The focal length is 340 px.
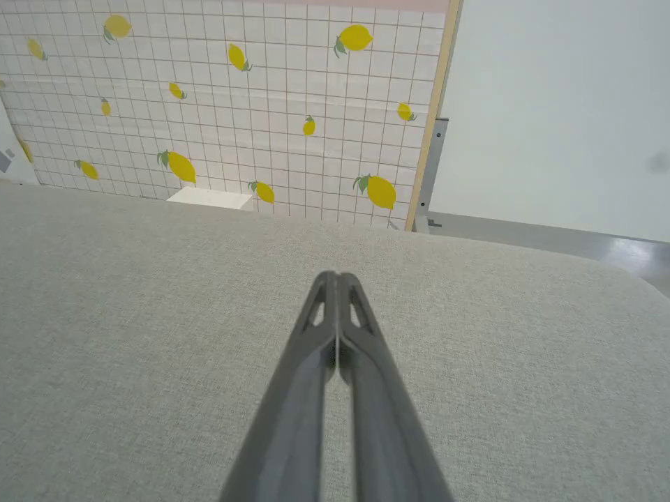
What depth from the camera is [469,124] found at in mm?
963

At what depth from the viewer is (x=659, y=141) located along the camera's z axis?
0.900m

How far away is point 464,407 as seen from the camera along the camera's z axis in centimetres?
24.6

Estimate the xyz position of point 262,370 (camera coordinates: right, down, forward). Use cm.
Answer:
(-5.4, 8.9, 25.3)

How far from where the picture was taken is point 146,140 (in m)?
0.967

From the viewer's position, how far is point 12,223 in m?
0.404

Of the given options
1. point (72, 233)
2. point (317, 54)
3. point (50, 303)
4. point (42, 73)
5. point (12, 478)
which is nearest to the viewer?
point (12, 478)

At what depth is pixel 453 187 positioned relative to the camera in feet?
3.518

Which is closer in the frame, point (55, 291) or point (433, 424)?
point (433, 424)

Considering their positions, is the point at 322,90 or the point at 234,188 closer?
the point at 322,90

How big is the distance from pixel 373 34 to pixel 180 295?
0.703 m

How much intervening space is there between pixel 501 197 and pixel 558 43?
41.7 centimetres

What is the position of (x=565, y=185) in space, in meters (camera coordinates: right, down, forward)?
(0.674, -0.193, 1.008)

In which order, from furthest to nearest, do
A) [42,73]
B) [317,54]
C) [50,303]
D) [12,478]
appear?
[42,73], [317,54], [50,303], [12,478]

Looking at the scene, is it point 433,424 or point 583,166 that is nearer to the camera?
point 433,424

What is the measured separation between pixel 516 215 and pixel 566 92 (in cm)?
36.4

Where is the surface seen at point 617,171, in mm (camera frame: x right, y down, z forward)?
(794, -225, 962)

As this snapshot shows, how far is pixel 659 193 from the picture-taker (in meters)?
0.973

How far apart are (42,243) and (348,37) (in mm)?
699

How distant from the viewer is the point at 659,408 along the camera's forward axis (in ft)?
0.872

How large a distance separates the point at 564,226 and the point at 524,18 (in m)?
0.609

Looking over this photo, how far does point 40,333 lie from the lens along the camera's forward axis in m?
0.265

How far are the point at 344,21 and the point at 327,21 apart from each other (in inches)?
1.45
